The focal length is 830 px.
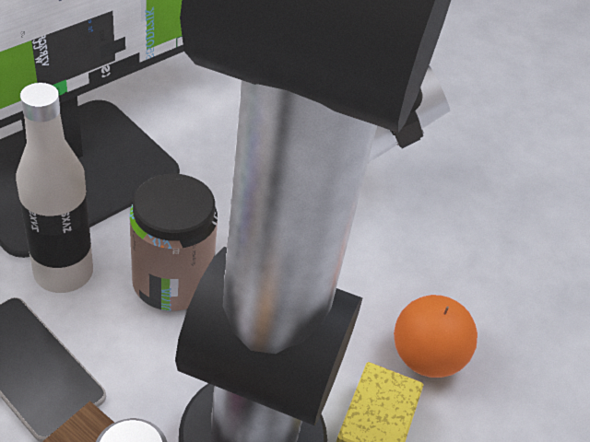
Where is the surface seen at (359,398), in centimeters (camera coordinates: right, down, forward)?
(5.9, 16.0, 75.0)

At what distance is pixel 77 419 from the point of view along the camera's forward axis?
686mm

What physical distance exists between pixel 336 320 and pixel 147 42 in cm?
46.5

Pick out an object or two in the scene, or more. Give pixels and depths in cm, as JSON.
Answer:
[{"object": "jar", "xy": [171, 238], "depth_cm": 75.4}]

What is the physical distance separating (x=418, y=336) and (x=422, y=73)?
0.41m

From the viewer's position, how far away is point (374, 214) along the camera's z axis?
0.96m

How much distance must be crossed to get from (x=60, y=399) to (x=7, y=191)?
26.9cm

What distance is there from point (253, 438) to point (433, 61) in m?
0.70

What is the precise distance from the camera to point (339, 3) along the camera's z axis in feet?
1.15

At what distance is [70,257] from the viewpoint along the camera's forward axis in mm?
801

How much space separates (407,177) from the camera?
39.79 inches

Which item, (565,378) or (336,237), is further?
(565,378)

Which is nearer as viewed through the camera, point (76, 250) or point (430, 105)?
point (76, 250)

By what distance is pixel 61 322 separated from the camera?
0.81 meters

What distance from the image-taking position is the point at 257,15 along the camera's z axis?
36.1cm

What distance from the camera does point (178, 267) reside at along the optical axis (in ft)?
2.56

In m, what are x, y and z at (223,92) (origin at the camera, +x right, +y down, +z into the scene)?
(-0.093, -0.167, 1.077)

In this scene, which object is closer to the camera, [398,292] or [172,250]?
[172,250]
